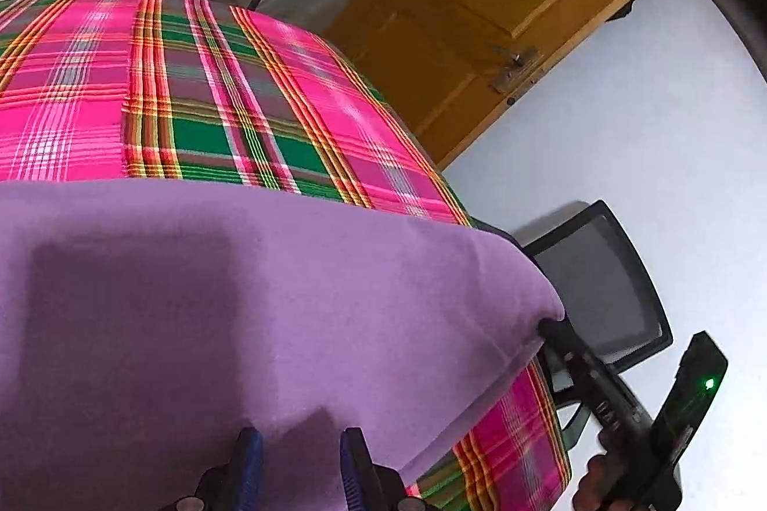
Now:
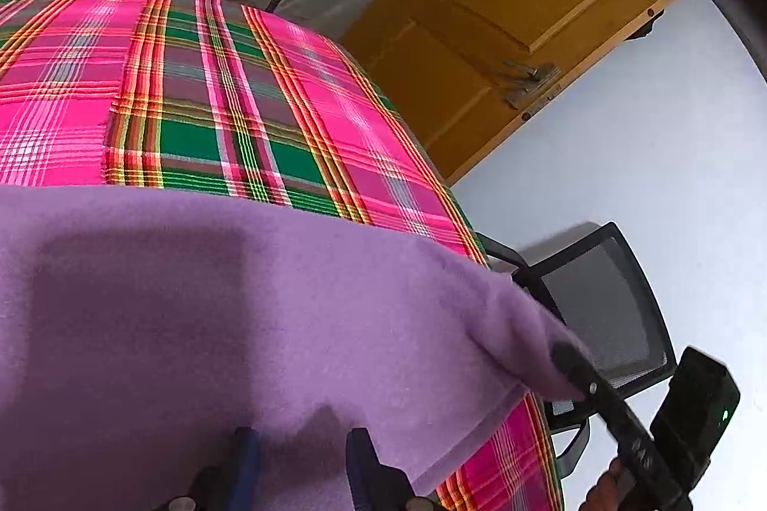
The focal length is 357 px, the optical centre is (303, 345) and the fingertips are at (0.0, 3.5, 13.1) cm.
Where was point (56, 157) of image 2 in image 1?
[76, 155]
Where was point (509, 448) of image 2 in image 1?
[516, 413]
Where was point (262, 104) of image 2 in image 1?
[262, 101]
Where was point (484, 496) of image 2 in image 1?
[497, 456]
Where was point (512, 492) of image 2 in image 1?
[522, 454]
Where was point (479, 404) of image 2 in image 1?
[472, 384]
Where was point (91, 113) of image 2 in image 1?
[104, 114]
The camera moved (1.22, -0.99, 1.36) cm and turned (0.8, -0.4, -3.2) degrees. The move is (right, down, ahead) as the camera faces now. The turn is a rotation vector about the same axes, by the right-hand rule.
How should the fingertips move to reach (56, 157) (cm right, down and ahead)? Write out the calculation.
Same point in image 1: (76, 155)
Lens distortion: too large to triangulate
Depth by eye ~ 13.1 cm
Right of the camera ~ -12.6 cm
Down from the camera ~ -9.6 cm
Offset = (right, down, depth) - fingertips = (-12.6, -9.6, 13.1) - (0.0, 3.5, 13.1) = (-12.6, -13.1, 0.0) cm
Would the fingertips close on that exact spot? no
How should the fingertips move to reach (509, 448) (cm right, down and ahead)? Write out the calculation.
Same point in image 1: (516, 413)
Lens distortion: too large to triangulate
Depth by eye ~ 21.9 cm
Right of the camera ~ 14.9 cm
Down from the camera ~ 7.5 cm
Offset = (right, down, depth) - fingertips = (14.9, 7.5, 21.9) - (0.0, 3.5, 13.1) = (14.9, 4.0, 8.8) cm
Would the fingertips close on that exact spot? no
